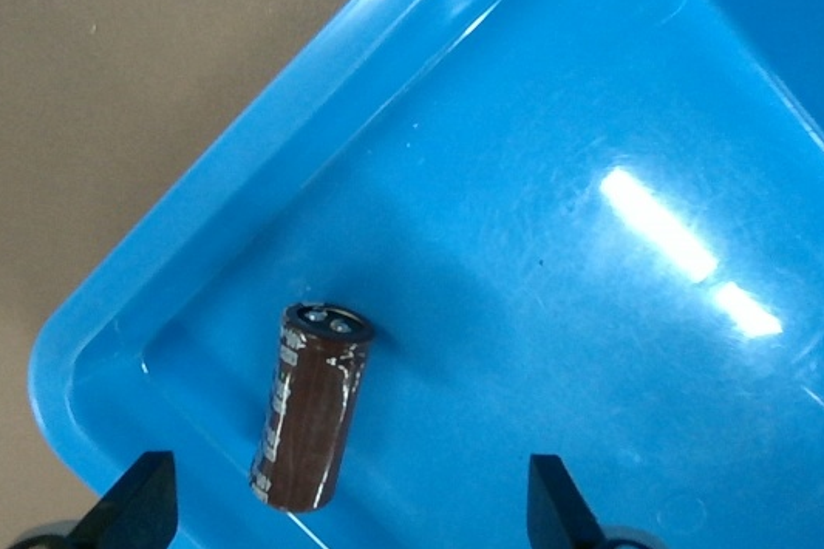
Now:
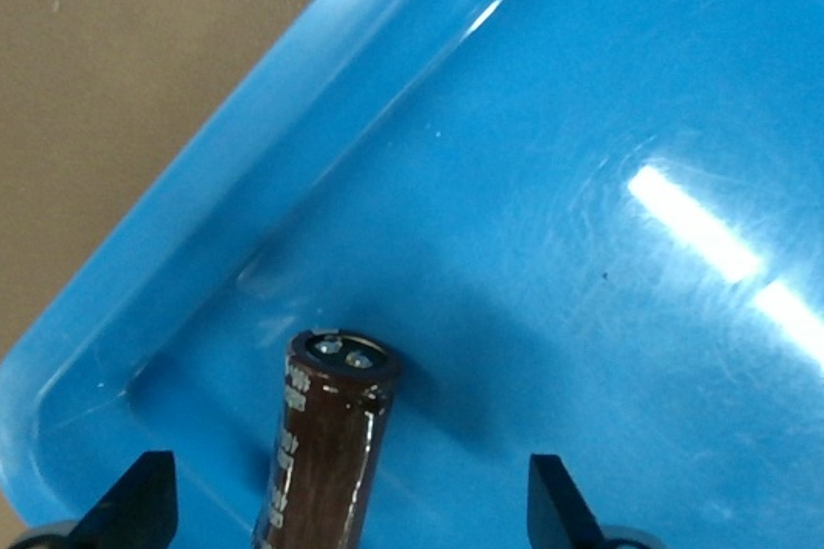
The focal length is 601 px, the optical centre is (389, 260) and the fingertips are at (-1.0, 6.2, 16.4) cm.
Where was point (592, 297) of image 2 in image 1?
[531, 280]
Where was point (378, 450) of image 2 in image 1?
[355, 398]
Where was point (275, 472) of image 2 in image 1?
[270, 415]
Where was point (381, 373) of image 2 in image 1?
[358, 336]
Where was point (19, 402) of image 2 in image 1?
[59, 357]
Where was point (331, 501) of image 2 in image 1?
[316, 440]
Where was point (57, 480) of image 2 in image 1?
[88, 422]
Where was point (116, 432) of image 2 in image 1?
[134, 386]
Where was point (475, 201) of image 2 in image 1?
[437, 200]
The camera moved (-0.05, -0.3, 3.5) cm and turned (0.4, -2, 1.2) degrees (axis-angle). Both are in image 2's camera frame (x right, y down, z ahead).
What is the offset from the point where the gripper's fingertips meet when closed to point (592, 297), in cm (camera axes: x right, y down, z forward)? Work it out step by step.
Match in image 1: (531, 280)
Lens distortion: small
With the camera's turn undone = (531, 280) rotated by (-0.4, 2, -1.2) degrees = (554, 281)
Disparity in x = 554 − 592 = -38 px
Pixels from centre = 554 − 389 = 165 px
Depth = (focal length × move right − pixels from centre × move ahead) / disparity = (601 × (-0.05) − 165 × 3.5) / (-38) = (-30.05 − 577.5) / (-38) = -607.55 / (-38) = 16.0 cm
Right of the camera = (x − centre x) × depth / focal length = (592 − 389) × 16.0 / 601 = 5.4 cm
Down from the camera = (y − centre y) × depth / focal length = (297 − 260) × 16.0 / 601 = 1.0 cm
From the fingertips = (right, down, depth) − fingertips = (5.4, 1.0, 16.0) − (-1.0, 6.2, 16.4) = (6.4, -5.2, -0.4) cm
Is that point where the fingertips would close? no
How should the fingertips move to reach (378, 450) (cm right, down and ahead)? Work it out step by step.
Match in image 1: (355, 398)
Lens distortion: small
With the camera's turn undone = (355, 398) rotated by (-0.4, 2, -1.2) degrees = (379, 403)
Disparity in y = 403 − 450 = -47 px
Pixels from centre = 403 − 260 = 143 px
Depth = (focal length × move down − pixels from centre × move ahead) / disparity = (601 × (-0.3) − 143 × 3.5) / (-47) = (-180.3 − 500.5) / (-47) = -680.8 / (-47) = 14.5 cm
Right of the camera = (x − centre x) × depth / focal length = (378 − 389) × 14.5 / 601 = -0.3 cm
Down from the camera = (y − centre y) × depth / focal length = (450 − 260) × 14.5 / 601 = 4.6 cm
From the fingertips = (right, down, depth) − fingertips = (-0.3, 4.6, 14.5) − (-1.0, 6.2, 16.4) = (0.7, -1.6, -1.9) cm
Is that point where the fingertips would close? maybe
